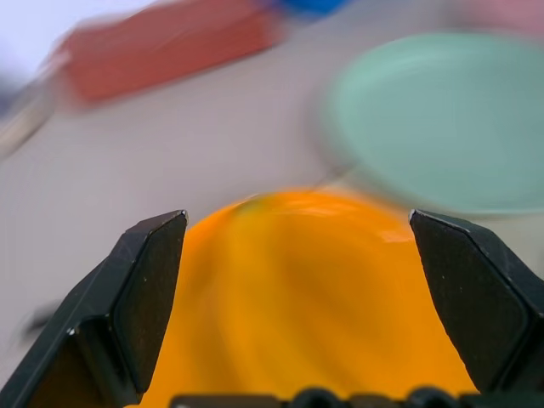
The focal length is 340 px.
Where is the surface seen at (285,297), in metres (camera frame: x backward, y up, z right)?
(-0.190, -0.052, 0.008)

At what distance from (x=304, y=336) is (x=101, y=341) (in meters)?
0.13

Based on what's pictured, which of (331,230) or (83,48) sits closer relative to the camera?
(331,230)

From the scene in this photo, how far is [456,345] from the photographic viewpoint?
0.08m

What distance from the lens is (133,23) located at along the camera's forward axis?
361mm

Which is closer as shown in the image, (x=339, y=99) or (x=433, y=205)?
(x=433, y=205)

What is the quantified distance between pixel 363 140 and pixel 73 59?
29.0 cm

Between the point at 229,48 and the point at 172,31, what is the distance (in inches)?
2.33

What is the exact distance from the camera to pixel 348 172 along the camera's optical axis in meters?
0.24

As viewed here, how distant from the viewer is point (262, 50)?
365 millimetres

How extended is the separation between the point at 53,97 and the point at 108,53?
108mm

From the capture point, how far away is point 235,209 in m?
0.21

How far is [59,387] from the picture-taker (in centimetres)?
5.4

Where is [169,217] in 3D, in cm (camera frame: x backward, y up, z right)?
(-9.0, -0.3, -2.7)

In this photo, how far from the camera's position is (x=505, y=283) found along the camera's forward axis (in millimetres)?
64

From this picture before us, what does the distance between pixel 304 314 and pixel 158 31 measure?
31.5 cm

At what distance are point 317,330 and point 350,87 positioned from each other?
7.90 inches

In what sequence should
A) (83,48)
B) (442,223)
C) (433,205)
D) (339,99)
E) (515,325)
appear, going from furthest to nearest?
1. (83,48)
2. (339,99)
3. (433,205)
4. (442,223)
5. (515,325)

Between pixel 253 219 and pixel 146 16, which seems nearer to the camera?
pixel 253 219

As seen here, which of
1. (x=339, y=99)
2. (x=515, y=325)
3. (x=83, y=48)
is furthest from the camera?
(x=83, y=48)

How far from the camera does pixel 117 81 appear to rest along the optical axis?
1.137 ft

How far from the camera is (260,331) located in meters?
0.18

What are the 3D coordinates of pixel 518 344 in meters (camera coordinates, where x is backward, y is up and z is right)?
(-0.061, -0.026, 0.046)
